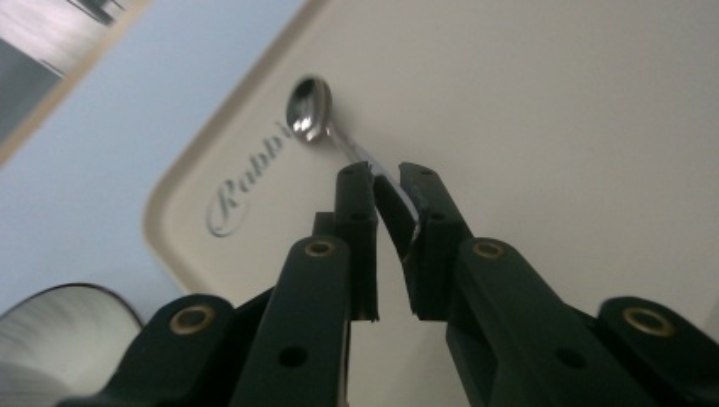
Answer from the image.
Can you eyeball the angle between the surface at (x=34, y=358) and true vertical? 57 deg.
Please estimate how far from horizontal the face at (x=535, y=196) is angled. 1 deg.
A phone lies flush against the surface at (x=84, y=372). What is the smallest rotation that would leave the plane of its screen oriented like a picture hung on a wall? 79 deg.
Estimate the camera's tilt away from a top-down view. 32 deg.
